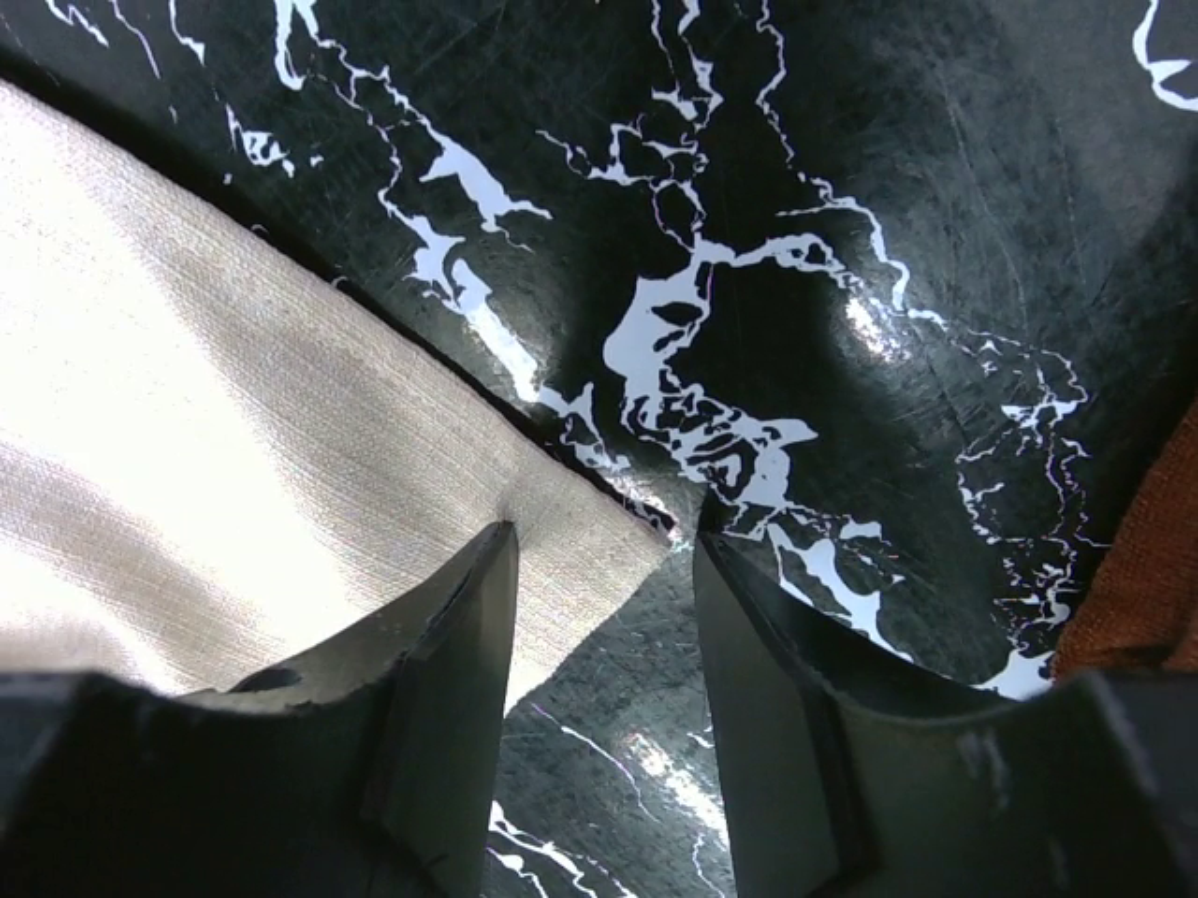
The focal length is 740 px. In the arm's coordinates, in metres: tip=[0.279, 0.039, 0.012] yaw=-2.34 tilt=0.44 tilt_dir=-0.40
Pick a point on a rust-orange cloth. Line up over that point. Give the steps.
Rust-orange cloth: at (1137, 616)
Going straight down, the gripper lands at: (601, 540)
Offset right in the image ≈ 0.098 m
Offset up in the image ≈ 0.001 m
Image right, in the arm's axes = (cos(yaw), sin(yaw)) = (cos(-2.34), sin(-2.34)) = (-0.696, -0.718)
Image up, in the arm's axes = (-sin(yaw), cos(yaw)) = (0.718, -0.696)
Move = offset right × image right + offset up × image up = 0.098 × (-0.696, -0.718) + 0.001 × (0.718, -0.696) = (-0.067, -0.071) m
Goal = tip + move = (0.279, 0.039) + (-0.067, -0.071) = (0.212, -0.032) m
Distance to move = √((-0.067)² + (-0.071)²) = 0.098 m
Lined up to begin with (within 0.02 m)? 0.098 ≥ 0.02, so no
